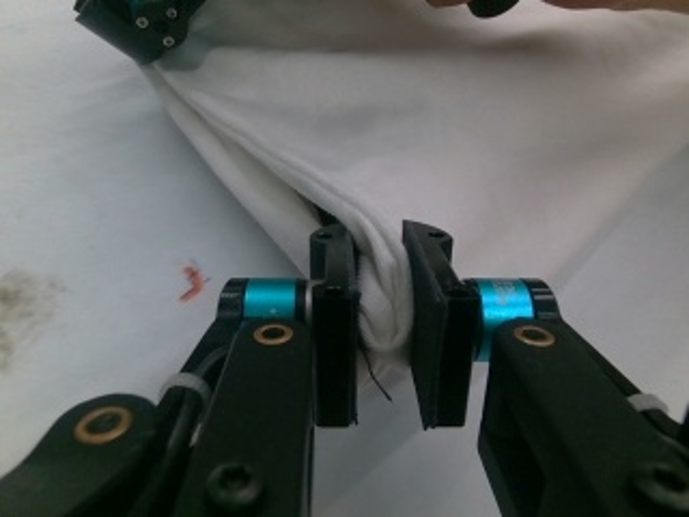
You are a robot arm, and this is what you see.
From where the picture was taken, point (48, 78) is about 0.176m away.
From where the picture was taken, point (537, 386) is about 0.061m away.
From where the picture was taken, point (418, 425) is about 0.119m away.
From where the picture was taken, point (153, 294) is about 0.131m away.
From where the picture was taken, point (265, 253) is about 0.143m away.
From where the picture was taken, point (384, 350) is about 0.092m away.
